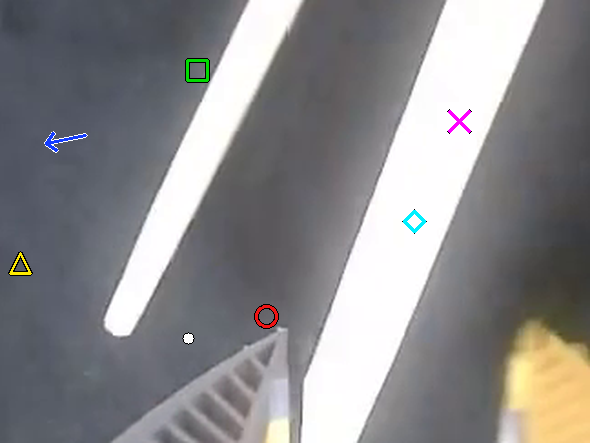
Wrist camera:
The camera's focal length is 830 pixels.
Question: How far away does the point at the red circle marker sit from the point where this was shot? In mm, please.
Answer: 134 millimetres or so.

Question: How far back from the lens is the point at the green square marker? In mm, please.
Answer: I'd say 124 millimetres.

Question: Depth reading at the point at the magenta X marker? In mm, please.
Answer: I'd say 118 millimetres.

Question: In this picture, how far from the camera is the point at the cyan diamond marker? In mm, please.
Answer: Approximately 124 millimetres.

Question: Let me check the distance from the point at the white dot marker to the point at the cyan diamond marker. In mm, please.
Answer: approx 43 millimetres

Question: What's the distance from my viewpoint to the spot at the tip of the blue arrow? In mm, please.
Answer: It's roughly 132 millimetres from the lens.

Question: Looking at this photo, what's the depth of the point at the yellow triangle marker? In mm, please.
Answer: I'd say 139 millimetres.

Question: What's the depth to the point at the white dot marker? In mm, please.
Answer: That's 138 millimetres.

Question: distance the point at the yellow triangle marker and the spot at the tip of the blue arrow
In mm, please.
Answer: Approximately 21 millimetres.

